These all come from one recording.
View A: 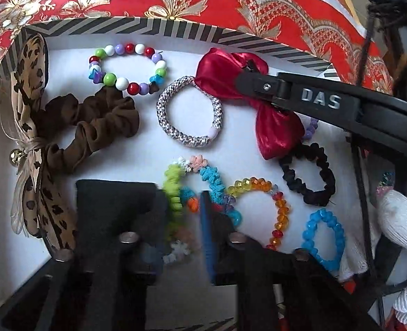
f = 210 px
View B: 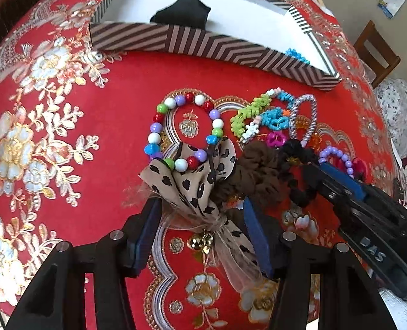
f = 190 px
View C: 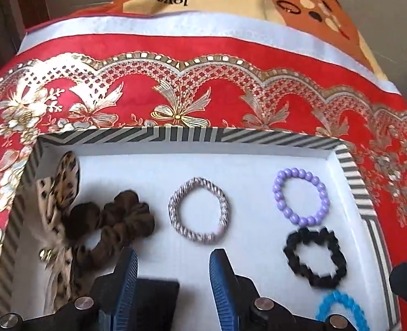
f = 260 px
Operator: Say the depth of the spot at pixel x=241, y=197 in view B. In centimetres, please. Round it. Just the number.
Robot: 14
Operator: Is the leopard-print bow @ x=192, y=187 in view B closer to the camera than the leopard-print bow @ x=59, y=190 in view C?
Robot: yes
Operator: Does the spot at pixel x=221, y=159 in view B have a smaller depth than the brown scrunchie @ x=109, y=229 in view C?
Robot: yes
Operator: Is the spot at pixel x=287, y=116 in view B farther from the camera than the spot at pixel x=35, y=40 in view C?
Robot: no
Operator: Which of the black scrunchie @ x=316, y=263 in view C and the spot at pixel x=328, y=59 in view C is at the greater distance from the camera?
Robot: spot at pixel x=328, y=59 in view C
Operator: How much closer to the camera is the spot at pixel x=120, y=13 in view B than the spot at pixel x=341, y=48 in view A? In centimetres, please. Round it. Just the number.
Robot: 11
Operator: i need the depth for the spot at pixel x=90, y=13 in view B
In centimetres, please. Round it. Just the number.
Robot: 16
